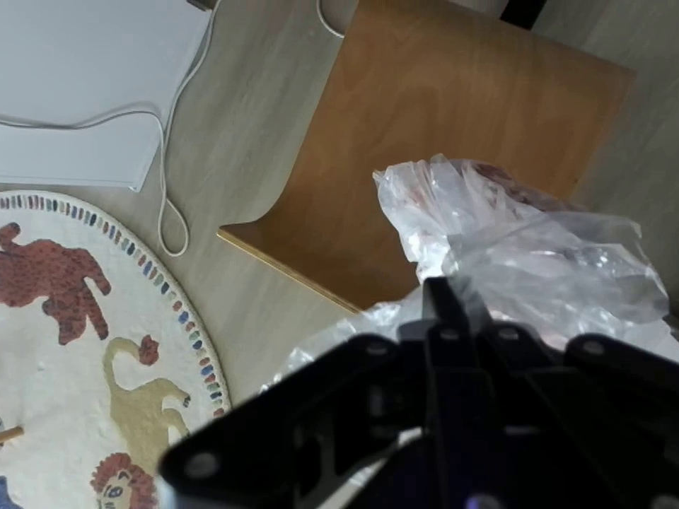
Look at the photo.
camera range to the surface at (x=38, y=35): 1.0 m
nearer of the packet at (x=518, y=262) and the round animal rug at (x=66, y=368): The packet
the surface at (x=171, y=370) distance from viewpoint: 1.5 m
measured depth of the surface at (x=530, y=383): 0.1 m
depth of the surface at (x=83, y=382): 1.6 m
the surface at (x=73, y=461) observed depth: 1.6 m
